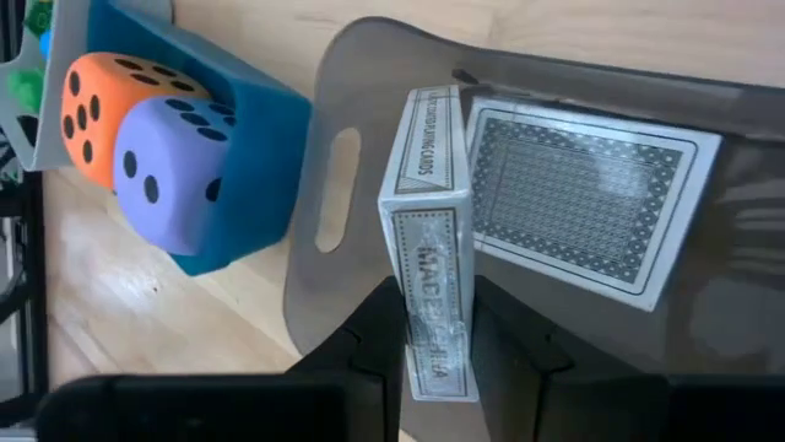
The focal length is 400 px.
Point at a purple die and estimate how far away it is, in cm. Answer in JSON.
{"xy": [176, 128], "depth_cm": 22.4}
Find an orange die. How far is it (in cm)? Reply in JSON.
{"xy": [113, 80], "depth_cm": 25.5}
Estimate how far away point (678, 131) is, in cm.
15.0
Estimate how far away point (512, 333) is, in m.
0.070
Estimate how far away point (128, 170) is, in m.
0.247
